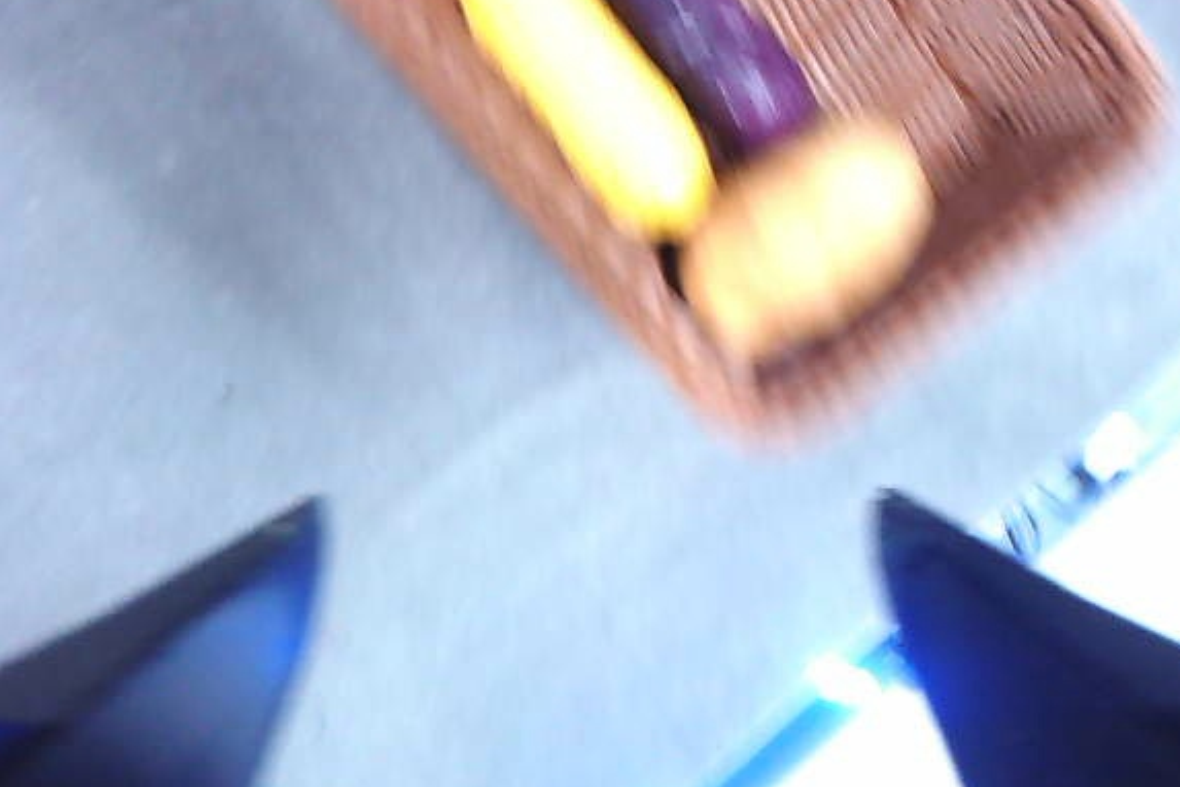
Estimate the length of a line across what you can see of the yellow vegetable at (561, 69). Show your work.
Real size ≈ 4.3 cm
Edge pixels: (526, 96), (620, 25)
Size in pixels = √((620 − 526)² + (96 − 25)²) = 118 px
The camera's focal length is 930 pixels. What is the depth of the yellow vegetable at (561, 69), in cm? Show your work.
Depth = focal length × real size / size in pixels = 930 × 4.3 / 118 = 33.9 cm
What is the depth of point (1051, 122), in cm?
40.5
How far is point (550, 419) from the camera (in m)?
0.419
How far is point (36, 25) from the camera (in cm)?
40.7
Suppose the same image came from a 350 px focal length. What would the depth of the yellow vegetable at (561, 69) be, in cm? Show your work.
Depth = focal length × real size / size in pixels = 350 × 4.3 / 118 = 12.8 cm
